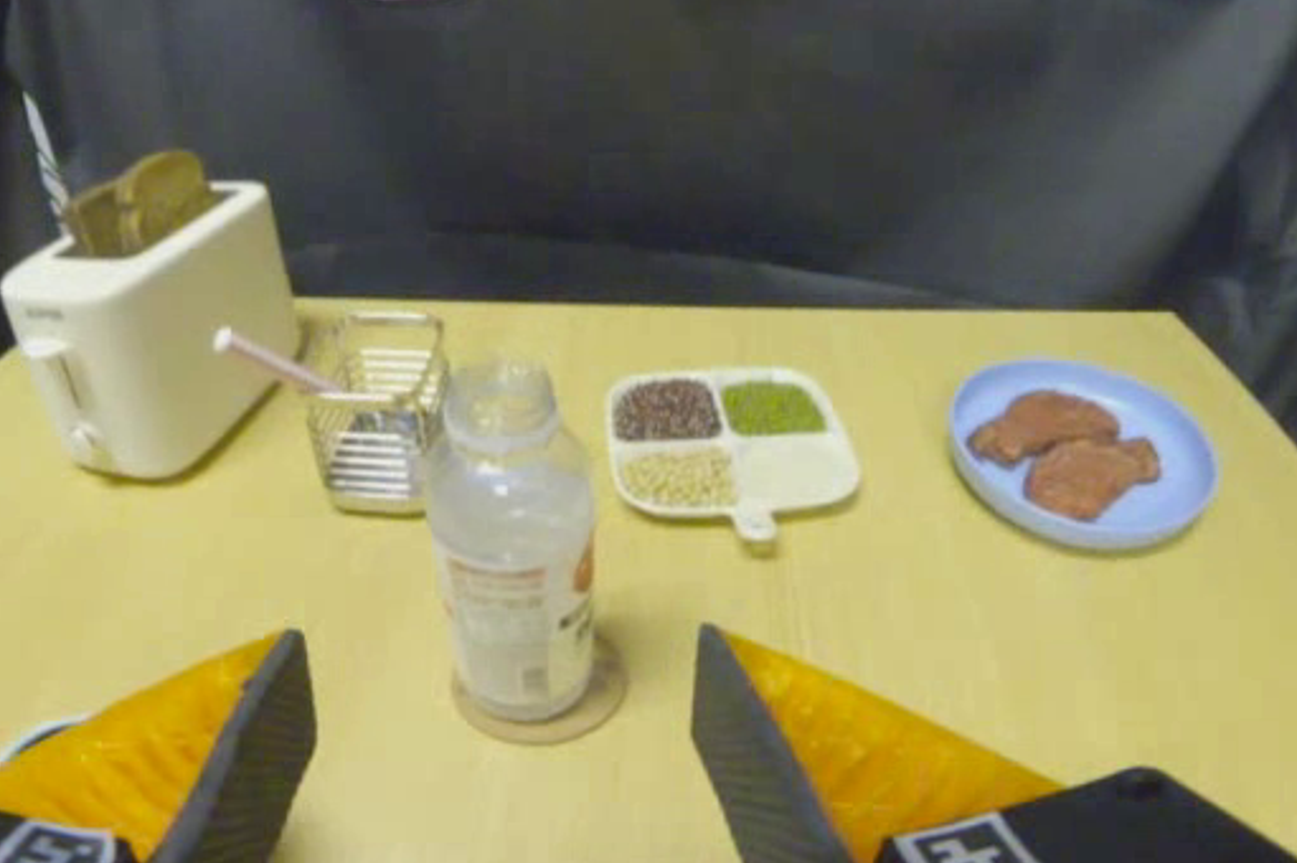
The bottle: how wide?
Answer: 2.2 inches
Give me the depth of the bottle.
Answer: 10.8 inches
